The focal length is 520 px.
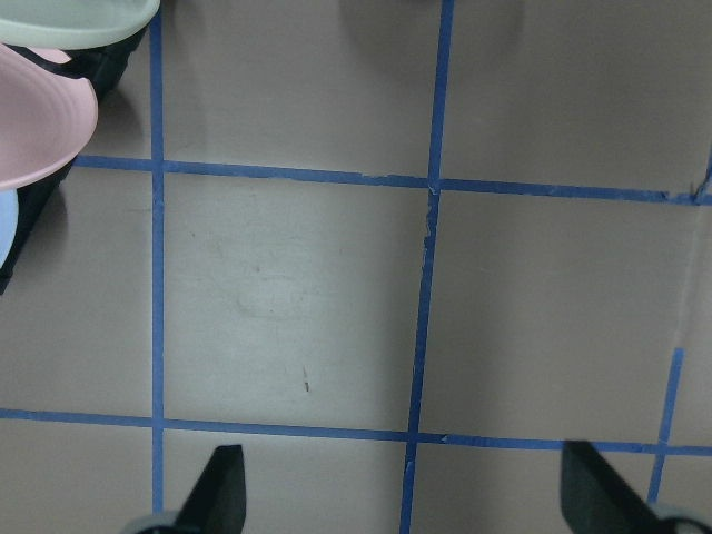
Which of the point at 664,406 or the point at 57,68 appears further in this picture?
the point at 664,406

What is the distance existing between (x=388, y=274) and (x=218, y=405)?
0.666 ft

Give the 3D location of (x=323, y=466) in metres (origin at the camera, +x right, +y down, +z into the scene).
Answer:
(-0.035, 0.191, 0.499)

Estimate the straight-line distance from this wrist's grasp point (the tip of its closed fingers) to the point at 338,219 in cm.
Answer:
31.5

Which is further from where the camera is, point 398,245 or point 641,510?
point 398,245

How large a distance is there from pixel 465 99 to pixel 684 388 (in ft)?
1.117

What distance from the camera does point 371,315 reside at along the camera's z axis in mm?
473

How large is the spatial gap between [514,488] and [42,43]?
1.722 ft

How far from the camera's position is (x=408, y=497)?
0.505m

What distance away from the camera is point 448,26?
16.89 inches

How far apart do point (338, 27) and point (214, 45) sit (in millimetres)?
105

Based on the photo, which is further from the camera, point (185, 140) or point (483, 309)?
point (483, 309)

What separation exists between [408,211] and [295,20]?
18.5 cm

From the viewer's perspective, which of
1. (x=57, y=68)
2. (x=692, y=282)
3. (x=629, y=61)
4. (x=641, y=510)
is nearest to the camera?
(x=641, y=510)

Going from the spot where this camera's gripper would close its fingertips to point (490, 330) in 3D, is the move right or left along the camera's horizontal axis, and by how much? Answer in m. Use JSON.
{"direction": "right", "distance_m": 0.108}

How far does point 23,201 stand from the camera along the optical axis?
1.429 feet

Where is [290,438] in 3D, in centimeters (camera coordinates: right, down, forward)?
(-6.5, 16.2, 49.3)

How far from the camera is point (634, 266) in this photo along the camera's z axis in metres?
0.465

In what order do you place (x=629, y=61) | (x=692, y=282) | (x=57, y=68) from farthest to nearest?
(x=692, y=282) > (x=629, y=61) > (x=57, y=68)

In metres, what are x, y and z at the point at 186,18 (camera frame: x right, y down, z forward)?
(-0.143, -0.208, 0.426)

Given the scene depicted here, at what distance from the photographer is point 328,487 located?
1.649 feet

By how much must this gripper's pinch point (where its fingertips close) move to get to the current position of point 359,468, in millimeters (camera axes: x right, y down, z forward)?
(-12, 136, 339)

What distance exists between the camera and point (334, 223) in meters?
0.458

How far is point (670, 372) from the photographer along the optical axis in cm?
48.4

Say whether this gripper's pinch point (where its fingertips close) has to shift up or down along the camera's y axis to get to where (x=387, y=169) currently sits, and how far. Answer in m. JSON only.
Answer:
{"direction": "up", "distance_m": 0.144}

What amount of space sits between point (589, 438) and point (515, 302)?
0.513 ft

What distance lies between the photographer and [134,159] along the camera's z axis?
17.58 inches
